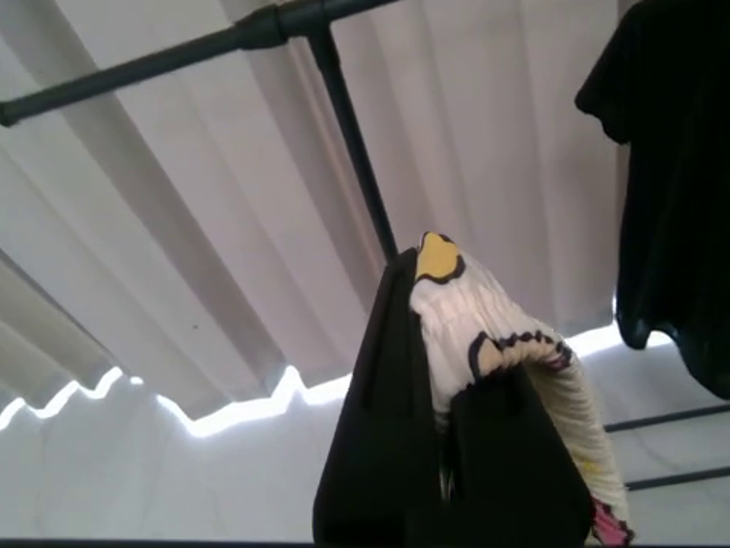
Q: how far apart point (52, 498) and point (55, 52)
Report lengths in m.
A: 1.337m
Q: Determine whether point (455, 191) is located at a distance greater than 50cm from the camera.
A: Yes
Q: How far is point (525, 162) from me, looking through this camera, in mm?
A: 1081mm
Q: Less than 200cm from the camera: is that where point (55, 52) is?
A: Yes
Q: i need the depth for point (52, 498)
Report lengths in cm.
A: 152.5cm
